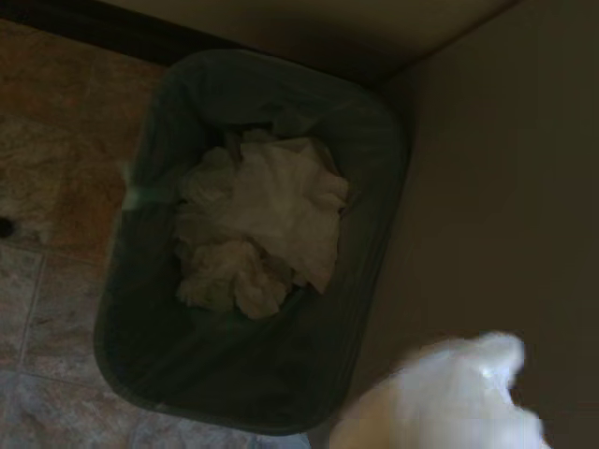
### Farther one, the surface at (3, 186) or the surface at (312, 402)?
surface at (3, 186)

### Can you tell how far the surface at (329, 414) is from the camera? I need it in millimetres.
515

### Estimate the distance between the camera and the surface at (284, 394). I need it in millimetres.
545

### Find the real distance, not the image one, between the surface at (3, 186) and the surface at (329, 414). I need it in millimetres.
547

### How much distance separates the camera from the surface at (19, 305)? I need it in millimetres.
779

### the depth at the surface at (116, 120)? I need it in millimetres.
778

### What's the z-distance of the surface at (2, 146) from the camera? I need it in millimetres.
760

